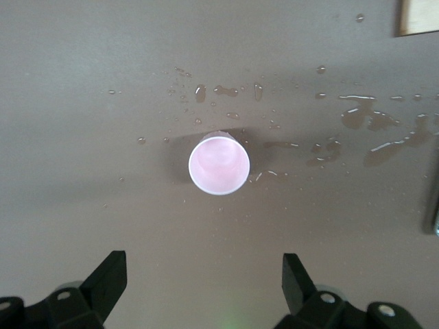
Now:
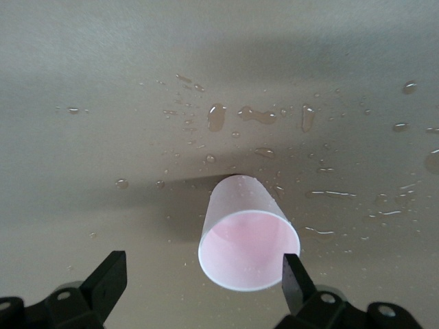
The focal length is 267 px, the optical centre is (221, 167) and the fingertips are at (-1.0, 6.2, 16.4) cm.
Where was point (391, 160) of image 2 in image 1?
[318, 119]
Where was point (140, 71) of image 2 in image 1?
[153, 66]
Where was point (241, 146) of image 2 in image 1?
[217, 112]
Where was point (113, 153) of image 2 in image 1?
[136, 120]
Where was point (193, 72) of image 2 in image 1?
[185, 65]
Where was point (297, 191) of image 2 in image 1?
[257, 143]
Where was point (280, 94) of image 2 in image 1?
[239, 77]
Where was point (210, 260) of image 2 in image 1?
[198, 177]
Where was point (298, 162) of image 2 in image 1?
[255, 122]
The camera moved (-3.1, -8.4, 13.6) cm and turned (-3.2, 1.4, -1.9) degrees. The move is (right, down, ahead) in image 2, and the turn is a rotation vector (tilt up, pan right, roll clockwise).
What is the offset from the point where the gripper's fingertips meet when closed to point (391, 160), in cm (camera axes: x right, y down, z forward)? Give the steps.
Match in image 1: (318, 119)
Lens distortion: small
Without the rotation = (318, 119) rotated by (3.2, -1.4, 1.9) degrees = (314, 107)
Disparity in x = 314 - 391 = -77 px
Pixels from centre = 314 - 221 = 93 px
Depth = (focal length · move right - pixels from centre · move ahead) / disparity = (267 · (-3.1) - 93 · 13.6) / (-77) = (-827.7 - 1264.8) / (-77) = -2092.5 / (-77) = 27.2 cm
Right of the camera = (x - centre x) · depth / focal length = (391 - 221) · 27.2 / 267 = 17.3 cm
Down from the camera = (y - centre y) · depth / focal length = (160 - 167) · 27.2 / 267 = -0.7 cm
Offset = (right, down, depth) - fingertips = (17.3, -0.7, 27.2) - (-1.0, 6.2, 16.4) = (18.3, -6.9, 10.8) cm
Between the fingers? no
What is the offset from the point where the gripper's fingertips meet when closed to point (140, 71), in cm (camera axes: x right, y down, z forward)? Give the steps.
Match in image 1: (153, 66)
Lens distortion: small
Without the rotation = (153, 66) rotated by (3.2, -1.4, 1.9) degrees = (148, 45)
Disparity in y = 45 - 71 = -26 px
Pixels from centre = 45 - 167 = -122 px
Depth = (focal length · move down - pixels from centre · move ahead) / disparity = (267 · (-8.4) - (-122) · 13.6) / (-26) = (-2242.8 - (-1659.2)) / (-26) = -583.6 / (-26) = 22.4 cm
Right of the camera = (x - centre x) · depth / focal length = (140 - 221) · 22.4 / 267 = -6.8 cm
Down from the camera = (y - centre y) · depth / focal length = (71 - 167) · 22.4 / 267 = -8.1 cm
Offset = (right, down, depth) - fingertips = (-6.8, -8.1, 22.4) - (-1.0, 6.2, 16.4) = (-5.8, -14.3, 6.0) cm
Between the fingers? no
